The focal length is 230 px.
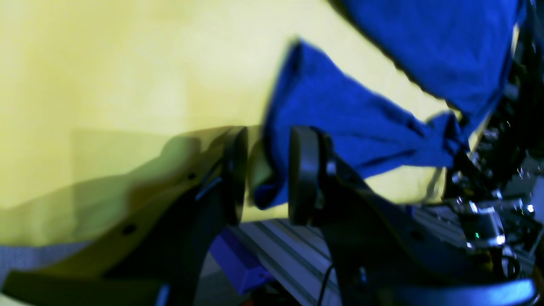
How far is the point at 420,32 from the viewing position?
0.691 ft

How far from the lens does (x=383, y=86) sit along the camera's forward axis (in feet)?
0.67

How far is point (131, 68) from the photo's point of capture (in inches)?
3.45

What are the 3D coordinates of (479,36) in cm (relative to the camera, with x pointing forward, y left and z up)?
(31.1, -27.8, 16.3)

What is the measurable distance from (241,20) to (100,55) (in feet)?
0.20

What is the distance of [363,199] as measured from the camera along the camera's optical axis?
0.07 metres

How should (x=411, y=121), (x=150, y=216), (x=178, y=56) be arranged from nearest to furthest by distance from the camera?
(x=150, y=216), (x=178, y=56), (x=411, y=121)

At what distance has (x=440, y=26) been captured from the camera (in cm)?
23.1

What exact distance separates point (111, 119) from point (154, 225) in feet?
0.17

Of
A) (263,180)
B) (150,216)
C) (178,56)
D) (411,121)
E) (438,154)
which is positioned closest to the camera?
(150,216)

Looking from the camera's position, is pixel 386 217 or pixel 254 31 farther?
pixel 254 31

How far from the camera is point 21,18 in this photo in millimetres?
65

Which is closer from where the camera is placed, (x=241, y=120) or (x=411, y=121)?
(x=241, y=120)

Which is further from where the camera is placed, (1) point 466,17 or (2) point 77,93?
(1) point 466,17

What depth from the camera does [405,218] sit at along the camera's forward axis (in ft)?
0.21

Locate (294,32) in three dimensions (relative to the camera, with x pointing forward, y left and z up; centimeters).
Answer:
(12.9, -1.0, 6.9)

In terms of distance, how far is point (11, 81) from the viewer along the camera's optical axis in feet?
0.22

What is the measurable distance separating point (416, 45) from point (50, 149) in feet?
0.88

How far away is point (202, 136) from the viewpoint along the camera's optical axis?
0.12 m

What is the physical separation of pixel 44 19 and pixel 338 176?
10.7 cm

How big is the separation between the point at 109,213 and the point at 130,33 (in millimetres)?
74

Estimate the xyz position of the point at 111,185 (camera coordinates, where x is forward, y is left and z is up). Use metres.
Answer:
(0.096, 0.069, -0.013)
